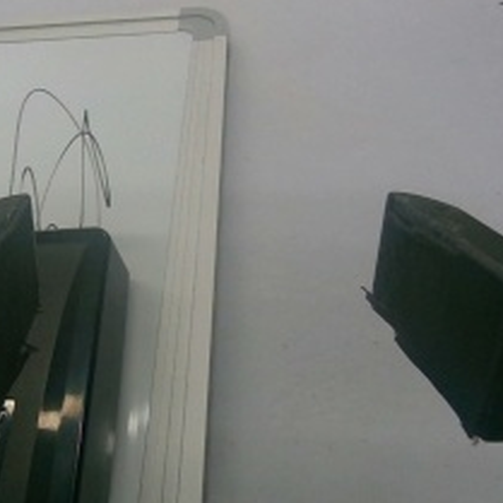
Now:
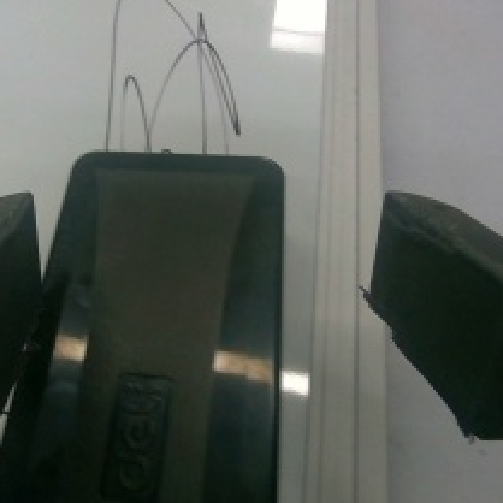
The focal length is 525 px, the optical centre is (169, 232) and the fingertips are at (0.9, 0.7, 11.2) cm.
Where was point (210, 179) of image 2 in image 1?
[57, 249]
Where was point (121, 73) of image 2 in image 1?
[21, 165]
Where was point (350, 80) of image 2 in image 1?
[199, 153]
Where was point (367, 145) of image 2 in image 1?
[205, 204]
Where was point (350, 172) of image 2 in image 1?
[193, 226]
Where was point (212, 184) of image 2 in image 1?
[58, 252]
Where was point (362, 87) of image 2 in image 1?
[207, 158]
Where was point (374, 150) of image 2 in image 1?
[213, 206]
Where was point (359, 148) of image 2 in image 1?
[200, 206]
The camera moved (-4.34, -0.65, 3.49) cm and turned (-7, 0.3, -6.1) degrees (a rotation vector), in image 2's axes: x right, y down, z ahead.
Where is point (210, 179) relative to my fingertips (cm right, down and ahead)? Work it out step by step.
In image 1: (57, 249)
Lens distortion: small
Corrected for the turn = (57, 249) rotated by (7, -0.3, 6.1) degrees = (56, 173)
Shift in x = 56 - 210 = -154 px
Pixels from centre = 56 - 169 = -113 px
Depth = (focal length * move right - pixels from centre * move ahead) / shift = (525 * (-4.34) - (-113) * 3.49) / (-154) = (-2278.5 - (-394.37)) / (-154) = -1884.13 / (-154) = 12.2 cm
Right of the camera = (x - centre x) * depth / focal length = (210 - 169) * 12.2 / 525 = 1.0 cm
Down from the camera = (y - centre y) * depth / focal length = (179 - 232) * 12.2 / 525 = -1.2 cm
Offset = (right, down, depth) - fingertips = (1.0, -1.2, 12.2) - (0.9, 0.7, 11.2) = (0.1, -1.9, 1.0) cm
Between the fingers? no
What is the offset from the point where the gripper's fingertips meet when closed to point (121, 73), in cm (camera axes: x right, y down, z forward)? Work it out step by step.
In image 1: (21, 165)
Lens distortion: small
Corrected for the turn = (21, 165) rotated by (7, -0.3, 6.1) degrees = (26, 82)
Shift in x = 26 - 121 = -95 px
Pixels from centre = 26 - 169 = -143 px
Depth = (focal length * move right - pixels from centre * move ahead) / shift = (525 * (-4.34) - (-143) * 3.49) / (-95) = (-2278.5 - (-499.07)) / (-95) = -1779.43 / (-95) = 18.7 cm
Right of the camera = (x - centre x) * depth / focal length = (121 - 169) * 18.7 / 525 = -1.7 cm
Down from the camera = (y - centre y) * depth / focal length = (73 - 232) * 18.7 / 525 = -5.7 cm
Offset = (right, down, depth) - fingertips = (-1.7, -5.7, 18.7) - (0.9, 0.7, 11.2) = (-2.6, -6.4, 7.5) cm
Between the fingers? no
